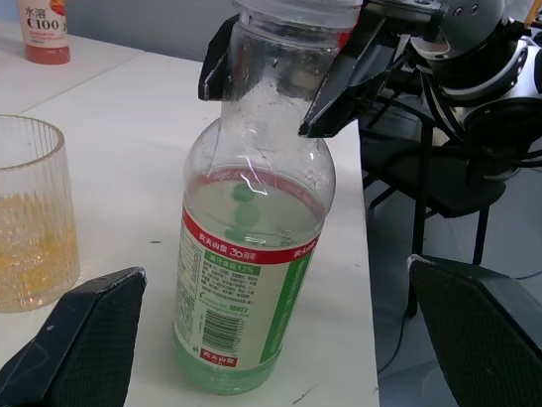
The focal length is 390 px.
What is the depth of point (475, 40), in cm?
25.4
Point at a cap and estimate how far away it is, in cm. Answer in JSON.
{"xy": [342, 15], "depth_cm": 12.2}
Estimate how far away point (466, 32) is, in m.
0.25
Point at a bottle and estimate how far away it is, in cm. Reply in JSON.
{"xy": [258, 179], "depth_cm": 14.6}
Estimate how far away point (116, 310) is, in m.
0.08
